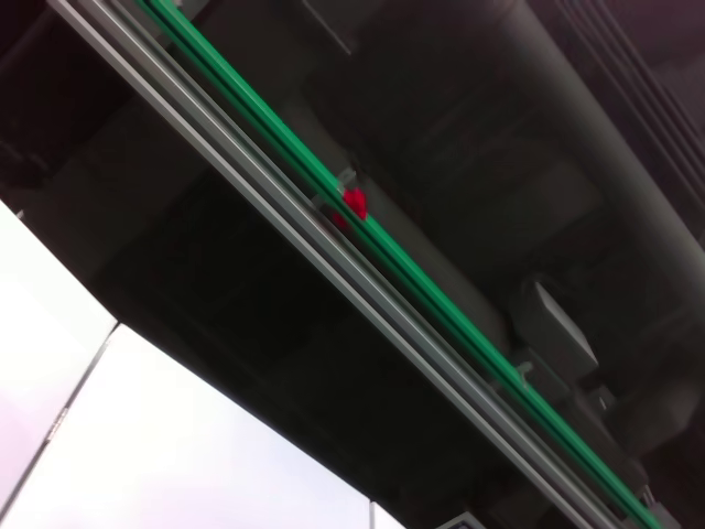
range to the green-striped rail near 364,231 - 2.16 m
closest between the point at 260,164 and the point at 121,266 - the point at 260,164
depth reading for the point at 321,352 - 2.85 m
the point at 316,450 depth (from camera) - 3.08 m
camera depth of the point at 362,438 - 3.03 m
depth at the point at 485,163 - 2.79 m
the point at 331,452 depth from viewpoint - 3.08 m
